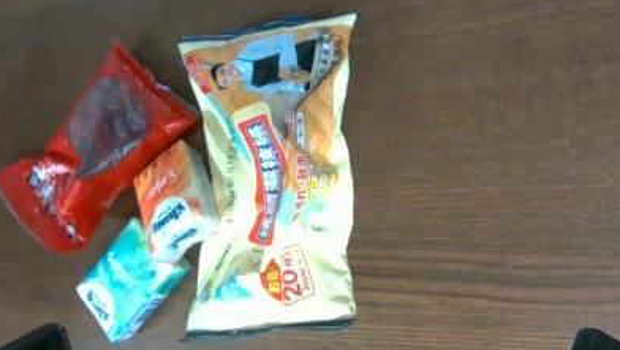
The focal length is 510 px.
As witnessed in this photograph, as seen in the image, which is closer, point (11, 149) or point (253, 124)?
point (253, 124)

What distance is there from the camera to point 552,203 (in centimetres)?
30.4

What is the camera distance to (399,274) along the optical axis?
0.329 m

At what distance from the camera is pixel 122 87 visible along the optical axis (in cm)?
40.0

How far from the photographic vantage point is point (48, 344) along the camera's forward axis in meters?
0.088

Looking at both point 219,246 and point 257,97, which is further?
point 219,246

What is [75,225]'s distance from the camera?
38.6 centimetres

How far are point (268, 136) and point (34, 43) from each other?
0.307 m

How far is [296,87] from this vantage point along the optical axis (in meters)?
0.312

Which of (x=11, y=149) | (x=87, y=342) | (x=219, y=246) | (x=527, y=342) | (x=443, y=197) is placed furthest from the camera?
(x=11, y=149)

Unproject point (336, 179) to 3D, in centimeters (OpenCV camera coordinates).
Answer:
(1.7, 0.3, 33.0)

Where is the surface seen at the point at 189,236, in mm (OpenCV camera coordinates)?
(-80, 41, 345)

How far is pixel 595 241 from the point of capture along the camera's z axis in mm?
293

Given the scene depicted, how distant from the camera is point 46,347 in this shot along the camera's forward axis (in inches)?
3.46

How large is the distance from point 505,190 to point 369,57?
13.1 centimetres

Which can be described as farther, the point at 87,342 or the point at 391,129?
the point at 87,342

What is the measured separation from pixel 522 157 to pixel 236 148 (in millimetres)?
189

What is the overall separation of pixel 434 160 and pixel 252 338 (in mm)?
173

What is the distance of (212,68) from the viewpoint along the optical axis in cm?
34.7

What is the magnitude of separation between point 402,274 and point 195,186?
15.1 centimetres

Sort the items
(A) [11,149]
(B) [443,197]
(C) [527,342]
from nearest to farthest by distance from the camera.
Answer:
(C) [527,342]
(B) [443,197]
(A) [11,149]

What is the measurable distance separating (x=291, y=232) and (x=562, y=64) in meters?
0.199

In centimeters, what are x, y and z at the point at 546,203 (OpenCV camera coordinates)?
(14.2, 1.7, 30.5)
